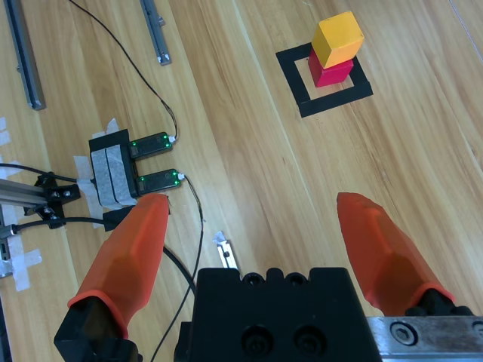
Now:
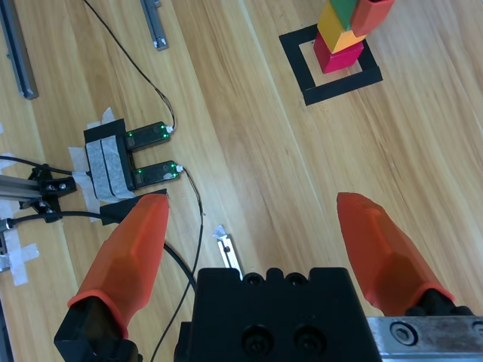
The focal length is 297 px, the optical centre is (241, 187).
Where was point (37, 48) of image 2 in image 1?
[46, 62]
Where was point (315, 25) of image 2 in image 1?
[310, 43]
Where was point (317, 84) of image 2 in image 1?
[311, 98]
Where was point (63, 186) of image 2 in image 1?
[68, 193]
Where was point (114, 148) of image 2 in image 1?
[118, 156]
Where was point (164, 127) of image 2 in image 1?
[166, 137]
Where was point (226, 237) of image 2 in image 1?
[225, 242]
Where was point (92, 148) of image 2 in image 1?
[97, 157]
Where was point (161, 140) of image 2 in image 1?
[163, 149]
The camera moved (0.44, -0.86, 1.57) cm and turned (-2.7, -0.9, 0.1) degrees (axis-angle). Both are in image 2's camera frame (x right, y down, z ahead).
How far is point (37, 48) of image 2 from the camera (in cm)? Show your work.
In image 1: (46, 62)
Lens distortion: small
With the camera's turn undone = (46, 62) rotated by (2.7, 0.9, -0.1) degrees = (48, 47)
Disparity in x = 48 − 37 = 11 px
Pixels from centre = 48 − 241 = -193 px
Depth = (focal length × move right − pixels from centre × move ahead) ÷ disparity = (297 × 0.44 − (-193) × 1.57) ÷ 11 = (130.68 − (-303.01)) ÷ 11 = 433.69 ÷ 11 = 39.4 cm
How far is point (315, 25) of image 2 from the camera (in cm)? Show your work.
In image 1: (310, 43)
Lens distortion: small
With the camera's turn undone = (310, 43) rotated by (2.7, 0.9, -0.1) degrees = (316, 25)
Disparity in x = 316 − 315 = 1 px, too small to triangulate
Depth by eye ≈ 38.3 cm
